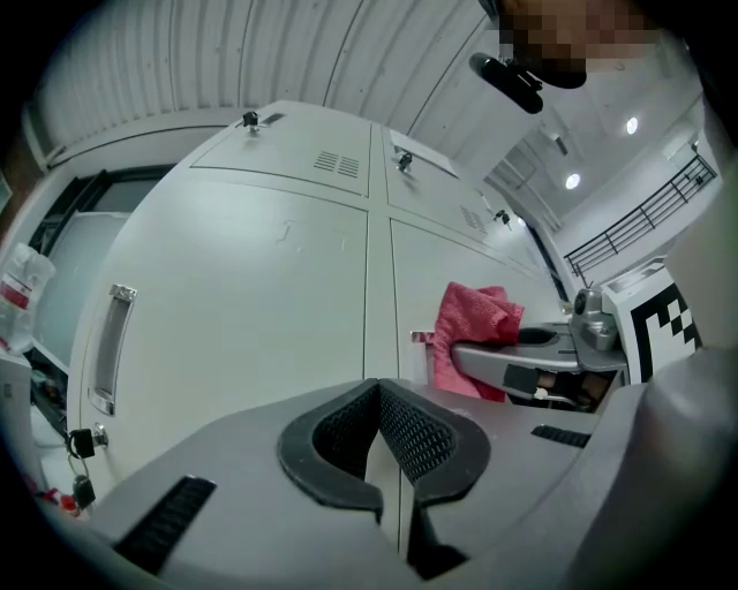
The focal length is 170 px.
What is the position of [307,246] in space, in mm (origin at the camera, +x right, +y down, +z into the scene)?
(-61, -45, 155)

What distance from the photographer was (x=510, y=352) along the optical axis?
0.111 m

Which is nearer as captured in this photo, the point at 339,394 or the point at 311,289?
the point at 339,394

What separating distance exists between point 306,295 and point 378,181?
8.68 inches

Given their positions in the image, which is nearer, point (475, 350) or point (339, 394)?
point (339, 394)

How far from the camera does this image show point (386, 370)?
0.443 ft

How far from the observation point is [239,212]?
142mm

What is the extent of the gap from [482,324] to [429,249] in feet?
0.401

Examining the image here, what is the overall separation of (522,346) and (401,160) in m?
0.341

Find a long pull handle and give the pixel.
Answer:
[110,347]

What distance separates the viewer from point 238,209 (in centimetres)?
14.2

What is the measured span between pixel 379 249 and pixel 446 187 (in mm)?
303

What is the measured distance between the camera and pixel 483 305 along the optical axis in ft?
0.436

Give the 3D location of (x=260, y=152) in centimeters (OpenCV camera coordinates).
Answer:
(-16.5, -20.7, 18.7)

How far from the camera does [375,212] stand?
0.210 m

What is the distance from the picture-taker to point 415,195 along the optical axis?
271 mm

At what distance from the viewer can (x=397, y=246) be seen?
0.651 feet

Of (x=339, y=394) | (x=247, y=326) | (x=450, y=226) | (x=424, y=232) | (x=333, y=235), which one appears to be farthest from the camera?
(x=450, y=226)
